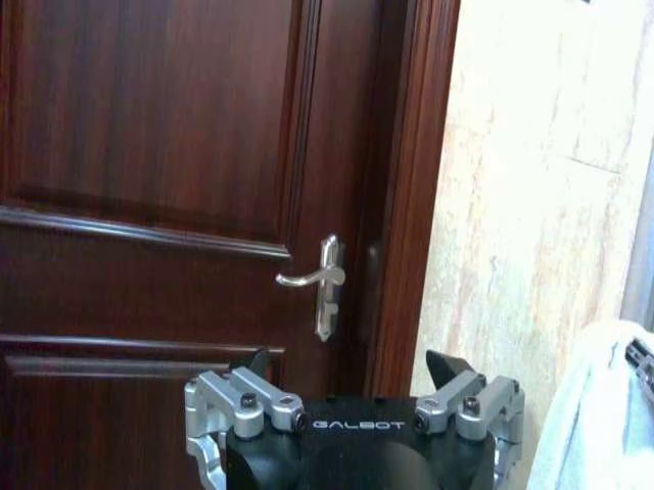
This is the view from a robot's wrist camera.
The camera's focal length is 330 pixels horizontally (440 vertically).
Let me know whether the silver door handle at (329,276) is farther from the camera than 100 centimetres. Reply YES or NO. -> NO
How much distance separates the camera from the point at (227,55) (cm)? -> I'd say 51.9 centimetres.
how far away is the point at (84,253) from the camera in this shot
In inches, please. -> Around 19.4 inches.
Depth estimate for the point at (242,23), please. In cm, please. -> It's 52.0 centimetres away.
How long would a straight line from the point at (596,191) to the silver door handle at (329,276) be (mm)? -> Close to 522 millimetres.
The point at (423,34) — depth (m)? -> 0.494 metres from the camera.
